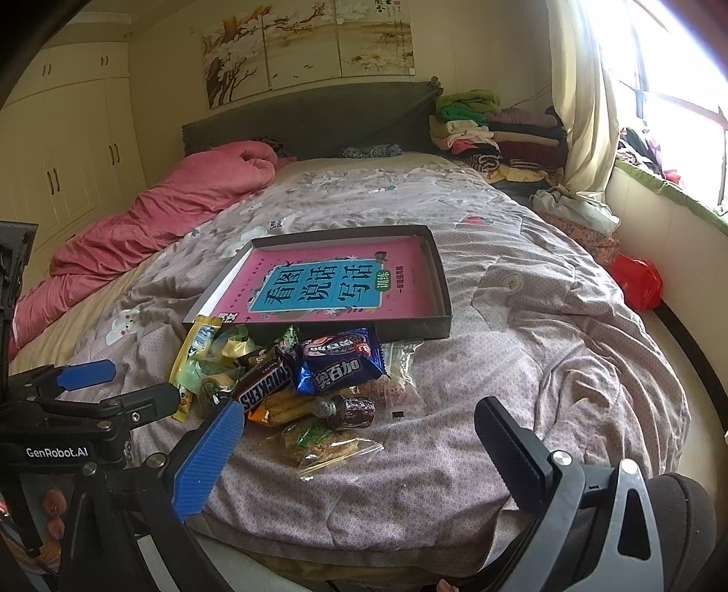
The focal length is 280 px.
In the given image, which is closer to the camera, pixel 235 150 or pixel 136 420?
pixel 136 420

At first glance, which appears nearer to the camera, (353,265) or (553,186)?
(353,265)

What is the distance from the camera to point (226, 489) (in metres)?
0.170

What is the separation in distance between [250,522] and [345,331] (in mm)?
177

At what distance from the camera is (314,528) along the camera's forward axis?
152mm

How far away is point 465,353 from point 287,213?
57.2 cm

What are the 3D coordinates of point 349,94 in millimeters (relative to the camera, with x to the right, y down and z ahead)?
(-86, -1691, 1611)

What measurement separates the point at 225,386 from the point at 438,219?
49.4 centimetres

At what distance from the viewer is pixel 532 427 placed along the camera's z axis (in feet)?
0.614

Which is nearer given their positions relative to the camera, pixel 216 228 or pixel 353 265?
pixel 353 265

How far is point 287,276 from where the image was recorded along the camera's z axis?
394 millimetres

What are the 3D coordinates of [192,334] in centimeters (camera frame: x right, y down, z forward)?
(-17.3, 1.6, 25.1)

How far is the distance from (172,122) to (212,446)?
118.95 inches

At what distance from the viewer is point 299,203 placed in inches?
27.12

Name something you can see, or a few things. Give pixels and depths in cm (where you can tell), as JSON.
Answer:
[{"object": "red bag", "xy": [637, 280]}, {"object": "blue pouch", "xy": [339, 363], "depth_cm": 19.4}, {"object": "shallow dark box", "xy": [444, 290], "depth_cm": 29.1}]

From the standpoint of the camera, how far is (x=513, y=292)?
31.0 cm

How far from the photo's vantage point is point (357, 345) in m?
0.210

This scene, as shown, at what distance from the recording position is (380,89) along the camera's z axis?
157.3 centimetres
